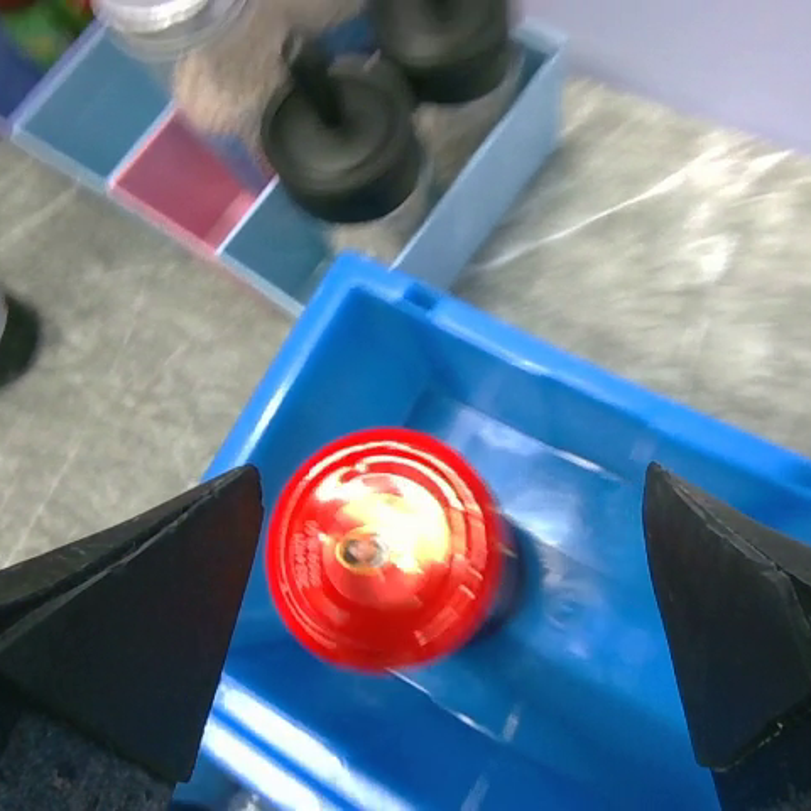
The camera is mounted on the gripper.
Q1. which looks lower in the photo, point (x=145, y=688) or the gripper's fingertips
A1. Point (x=145, y=688).

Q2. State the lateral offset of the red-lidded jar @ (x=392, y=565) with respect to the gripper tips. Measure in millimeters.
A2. 16mm to the left.

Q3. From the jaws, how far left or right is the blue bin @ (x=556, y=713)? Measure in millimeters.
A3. 42mm to the right.

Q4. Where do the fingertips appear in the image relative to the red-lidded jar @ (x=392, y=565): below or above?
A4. Above.

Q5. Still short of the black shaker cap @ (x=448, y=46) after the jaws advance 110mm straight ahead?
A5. Yes.

